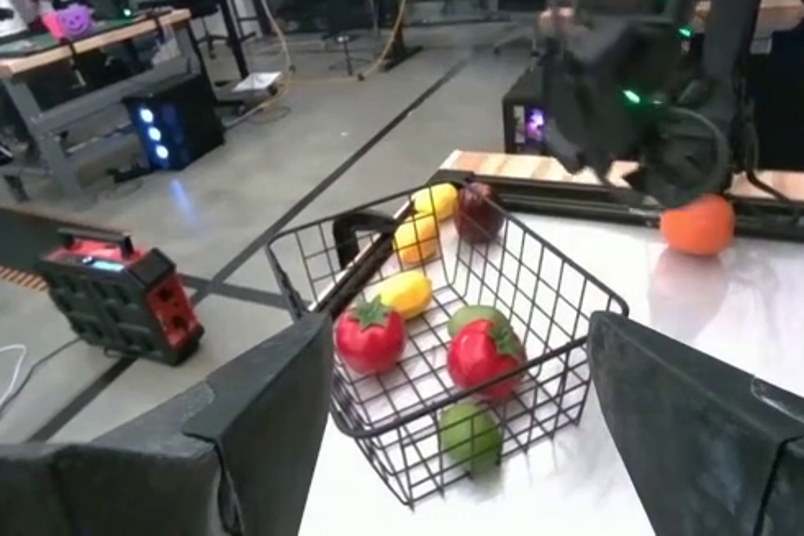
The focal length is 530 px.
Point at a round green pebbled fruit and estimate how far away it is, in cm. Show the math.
Position in the image: (469, 436)
Endpoints: (445, 450), (497, 424)
Size in the image = √((497 − 445)² + (450 − 424)²) = 58 px
True size ≈ 4.5 cm
Depth = focal length × true size ÷ size in the image = 530 × 4.5 ÷ 58 = 41.1 cm
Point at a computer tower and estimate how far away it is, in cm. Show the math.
Position in the image: (171, 109)
Endpoints: (162, 82), (193, 161)
Size in the image = √((193 − 162)² + (161 − 82)²) = 85 px
True size ≈ 51.8 cm
Depth = focal length × true size ÷ size in the image = 530 × 51.8 ÷ 85 = 323.0 cm
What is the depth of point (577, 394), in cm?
47.2
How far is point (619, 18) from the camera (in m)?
0.368
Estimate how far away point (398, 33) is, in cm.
508.8
